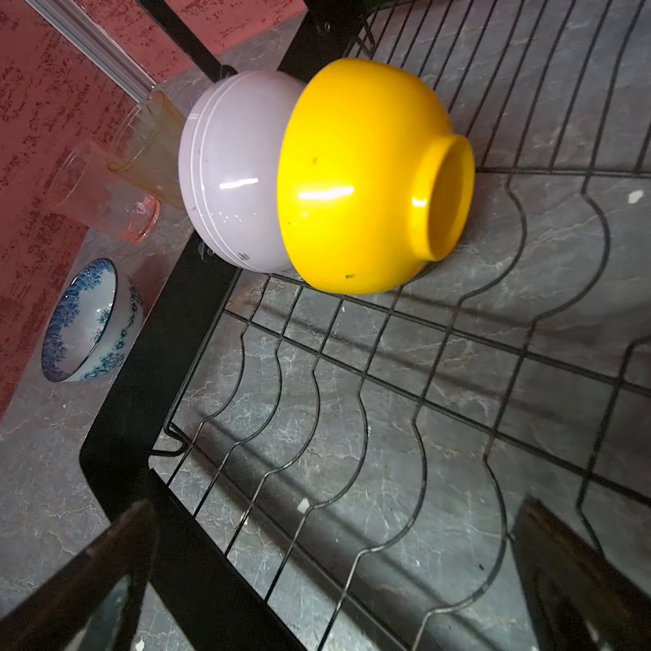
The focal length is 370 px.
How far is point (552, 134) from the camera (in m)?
0.21
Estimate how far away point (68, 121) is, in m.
0.58
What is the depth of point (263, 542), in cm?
22.6
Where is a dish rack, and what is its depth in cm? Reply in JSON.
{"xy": [580, 367], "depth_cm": 16.9}
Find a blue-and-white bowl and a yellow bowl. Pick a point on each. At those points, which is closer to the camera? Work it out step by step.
Blue-and-white bowl: pixel (106, 329), depth ≈ 31.8 cm
Yellow bowl: pixel (377, 164), depth ≈ 14.7 cm
Comparison: 14.7 < 31.8
Answer: yellow bowl
